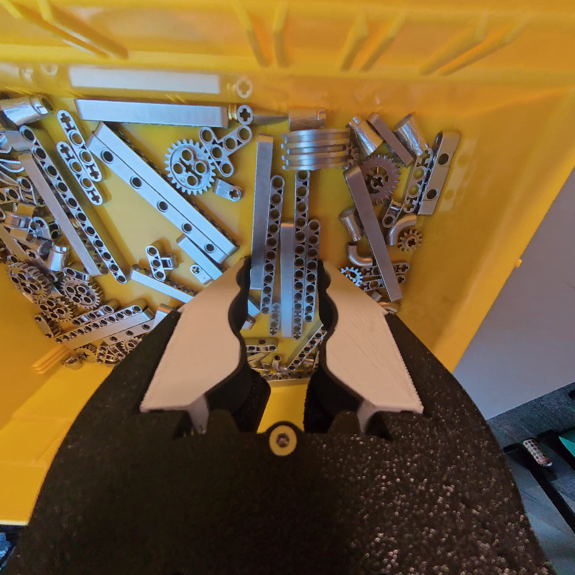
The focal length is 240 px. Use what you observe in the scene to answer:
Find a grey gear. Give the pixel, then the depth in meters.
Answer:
(190, 169), 0.124 meters

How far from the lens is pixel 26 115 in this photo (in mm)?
111

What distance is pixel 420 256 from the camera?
14.2 cm

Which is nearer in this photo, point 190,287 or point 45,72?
point 45,72

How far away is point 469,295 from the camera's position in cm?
11.0

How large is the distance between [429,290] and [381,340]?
0.072 m

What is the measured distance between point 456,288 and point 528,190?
0.046 m

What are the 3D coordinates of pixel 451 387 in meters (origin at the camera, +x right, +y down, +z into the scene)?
(0.046, 0.028, 0.068)

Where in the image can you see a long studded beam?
(161, 202)

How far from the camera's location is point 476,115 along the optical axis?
0.106 metres

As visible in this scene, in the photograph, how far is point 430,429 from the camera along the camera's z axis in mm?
58

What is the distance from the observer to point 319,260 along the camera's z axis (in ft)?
0.469

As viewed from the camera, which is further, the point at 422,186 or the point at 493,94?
the point at 422,186

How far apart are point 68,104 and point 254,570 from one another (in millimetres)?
180

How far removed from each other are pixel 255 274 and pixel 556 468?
2.457m

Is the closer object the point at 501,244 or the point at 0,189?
the point at 501,244

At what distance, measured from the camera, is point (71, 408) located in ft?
0.575

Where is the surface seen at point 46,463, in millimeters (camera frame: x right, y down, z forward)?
(-148, 108, 149)

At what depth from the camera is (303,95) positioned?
0.311 feet
